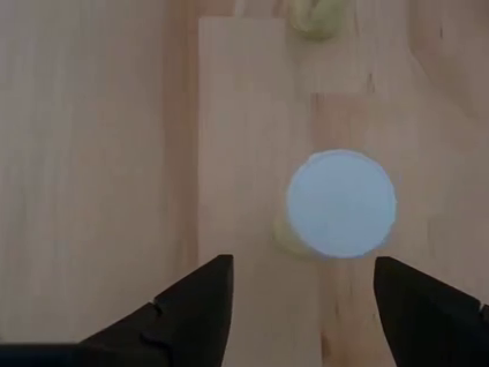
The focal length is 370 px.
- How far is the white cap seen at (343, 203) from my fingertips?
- 1.3 inches
